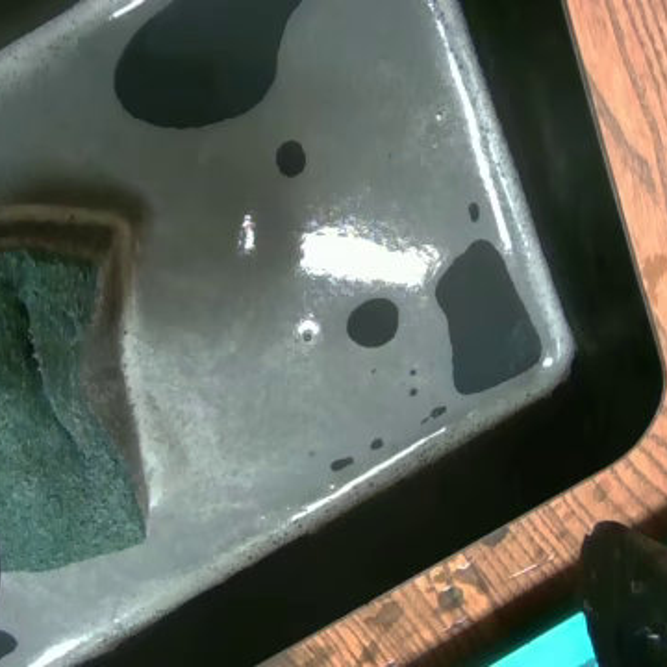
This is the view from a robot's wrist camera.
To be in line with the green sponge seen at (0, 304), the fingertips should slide 7 cm to the left.
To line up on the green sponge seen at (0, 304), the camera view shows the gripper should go up.
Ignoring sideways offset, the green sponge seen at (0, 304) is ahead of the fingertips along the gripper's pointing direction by 6 cm.
